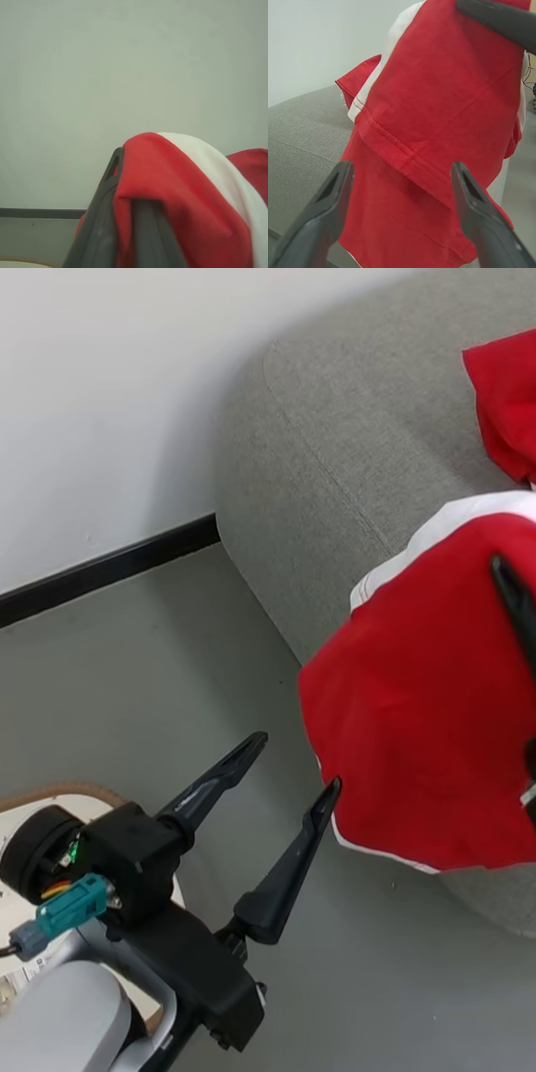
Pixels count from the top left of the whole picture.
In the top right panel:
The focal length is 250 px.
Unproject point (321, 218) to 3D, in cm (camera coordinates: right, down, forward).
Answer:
(-2.6, 2.8, 7.7)

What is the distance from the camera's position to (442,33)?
0.600 ft

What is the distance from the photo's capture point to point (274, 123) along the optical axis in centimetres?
47.8

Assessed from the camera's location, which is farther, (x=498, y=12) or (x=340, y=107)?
(x=340, y=107)

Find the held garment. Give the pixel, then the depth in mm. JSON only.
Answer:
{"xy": [439, 94], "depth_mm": 186}

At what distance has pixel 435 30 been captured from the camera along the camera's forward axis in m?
0.183

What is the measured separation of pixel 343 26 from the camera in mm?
756

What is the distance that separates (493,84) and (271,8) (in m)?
0.561

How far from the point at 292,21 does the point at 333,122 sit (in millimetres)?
306

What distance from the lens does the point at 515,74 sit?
0.178 m

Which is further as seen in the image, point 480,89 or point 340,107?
point 340,107

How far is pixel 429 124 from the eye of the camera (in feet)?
0.612

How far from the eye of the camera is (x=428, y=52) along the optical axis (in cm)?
18.5

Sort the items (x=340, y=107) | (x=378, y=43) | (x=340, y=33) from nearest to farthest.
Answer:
(x=340, y=107) < (x=340, y=33) < (x=378, y=43)

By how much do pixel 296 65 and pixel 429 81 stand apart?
57.0cm

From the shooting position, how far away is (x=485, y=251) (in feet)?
0.255

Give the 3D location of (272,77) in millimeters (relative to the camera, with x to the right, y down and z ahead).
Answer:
(-315, -139, 602)

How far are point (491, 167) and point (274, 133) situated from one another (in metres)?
0.413
